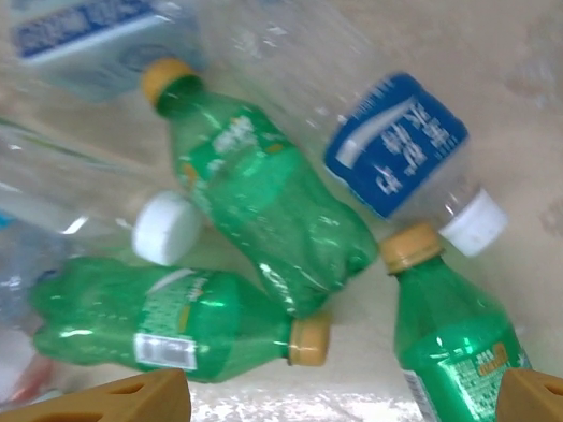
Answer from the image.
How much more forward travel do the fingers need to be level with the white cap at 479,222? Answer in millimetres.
114
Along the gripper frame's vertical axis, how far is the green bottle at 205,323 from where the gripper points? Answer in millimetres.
59 down
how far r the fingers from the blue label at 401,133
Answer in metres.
0.124
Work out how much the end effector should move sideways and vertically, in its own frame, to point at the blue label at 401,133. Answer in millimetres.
25 to the right, 29 up
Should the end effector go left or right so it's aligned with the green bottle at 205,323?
left
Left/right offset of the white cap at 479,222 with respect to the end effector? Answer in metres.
0.064 to the right
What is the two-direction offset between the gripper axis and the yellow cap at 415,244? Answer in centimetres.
3.4 to the right, 2.4 down
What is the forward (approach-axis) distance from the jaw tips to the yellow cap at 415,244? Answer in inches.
4.5
